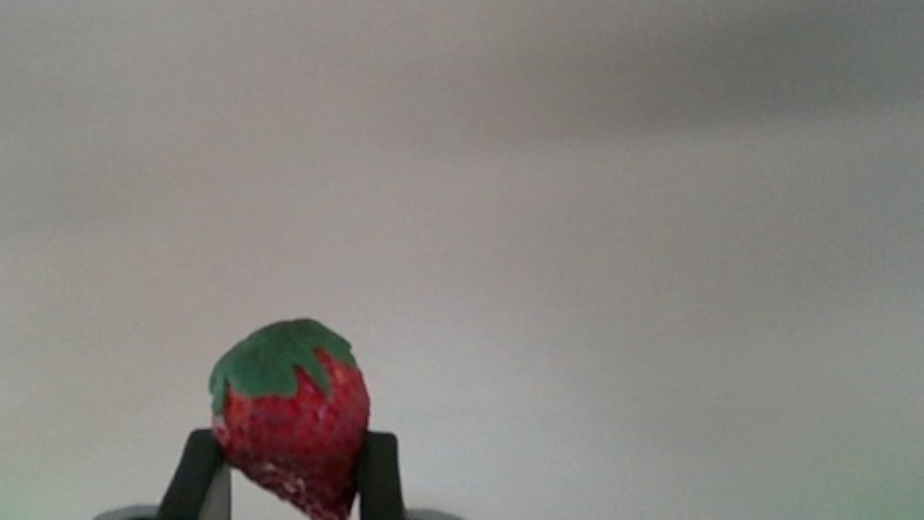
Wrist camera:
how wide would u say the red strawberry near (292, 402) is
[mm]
About 29 mm.
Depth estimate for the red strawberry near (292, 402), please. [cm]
Estimated at 14.0 cm.
